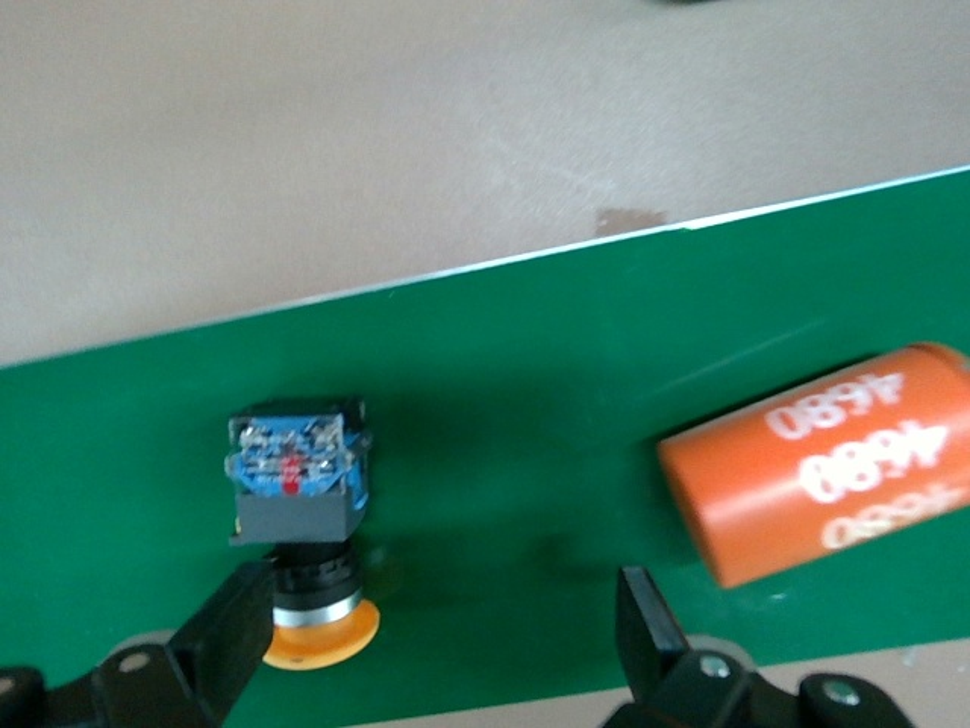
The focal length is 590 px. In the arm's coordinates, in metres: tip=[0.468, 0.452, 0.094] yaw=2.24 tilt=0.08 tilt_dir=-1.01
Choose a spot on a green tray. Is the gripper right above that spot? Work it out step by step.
Green tray: pixel (523, 382)
Going straight down, the gripper lands at: (462, 535)
Gap right in the picture ≈ 0.020 m
Gap up in the picture ≈ 0.051 m
Picture right, in the arm's axes = (cos(yaw), sin(yaw)) = (cos(2.24), sin(2.24)) = (-0.620, 0.784)
Picture up, in the arm's axes = (-sin(yaw), cos(yaw)) = (-0.784, -0.620)
Move = gap right · picture right + gap up · picture up = 0.020 · (-0.620, 0.784) + 0.051 · (-0.784, -0.620) = (-0.052, -0.016) m
Goal = tip + move = (0.468, 0.452) + (-0.052, -0.016) = (0.416, 0.436) m
Length of the move = √((-0.052)² + (-0.016)²) = 0.054 m
Lined up (within 0.02 m)? 0.054 ≥ 0.02, so no
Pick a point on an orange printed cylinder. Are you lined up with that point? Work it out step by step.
Orange printed cylinder: pixel (854, 455)
Going straight down, the gripper lands at: (462, 535)
Gap right in the picture ≈ 0.110 m
Gap up in the picture ≈ 0.034 m
Picture right, in the arm's axes = (cos(yaw), sin(yaw)) = (cos(2.24), sin(2.24)) = (-0.620, 0.784)
Picture up, in the arm's axes = (-sin(yaw), cos(yaw)) = (-0.784, -0.620)
Move = gap right · picture right + gap up · picture up = 0.110 · (-0.620, 0.784) + 0.034 · (-0.784, -0.620) = (-0.095, 0.065) m
Goal = tip + move = (0.468, 0.452) + (-0.095, 0.065) = (0.373, 0.517) m
Length of the move = √((-0.095)² + 0.065²) = 0.115 m
Lined up (within 0.02 m)? 0.115 ≥ 0.02, so no
